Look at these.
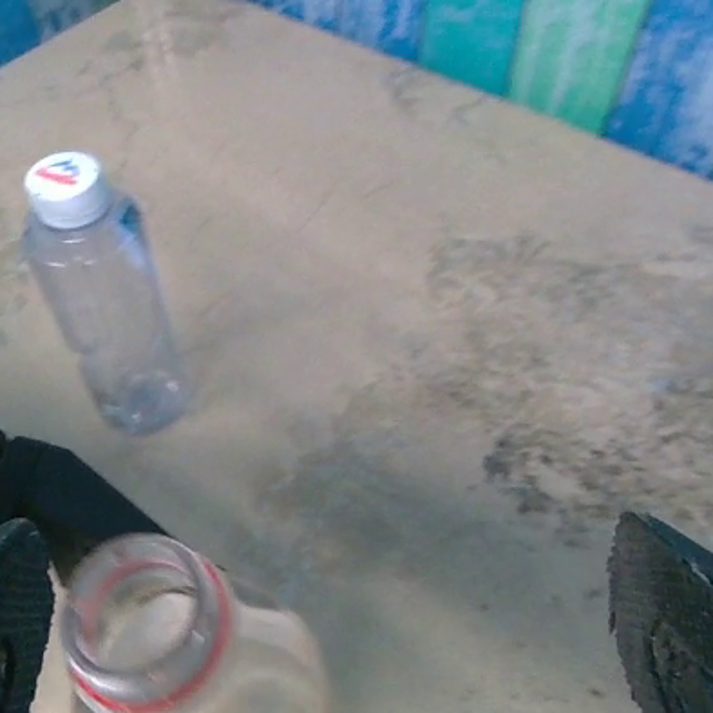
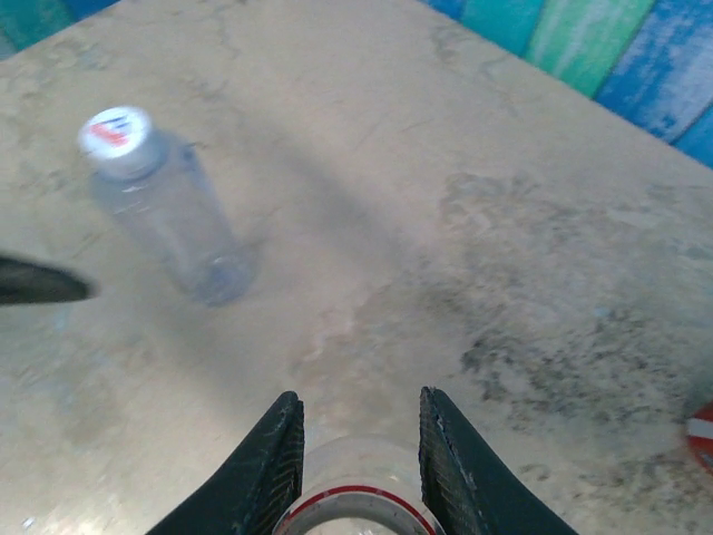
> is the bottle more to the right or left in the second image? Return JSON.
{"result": "left"}
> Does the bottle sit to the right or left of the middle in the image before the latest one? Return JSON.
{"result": "left"}
